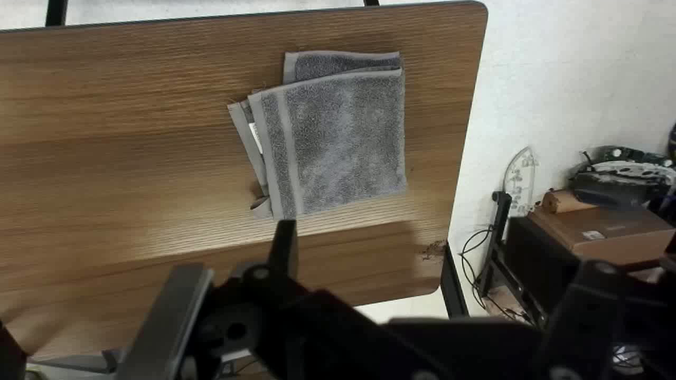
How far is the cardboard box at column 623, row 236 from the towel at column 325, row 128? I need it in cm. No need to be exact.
115
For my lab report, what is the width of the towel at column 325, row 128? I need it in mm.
188
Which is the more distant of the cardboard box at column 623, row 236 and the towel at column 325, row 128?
cardboard box
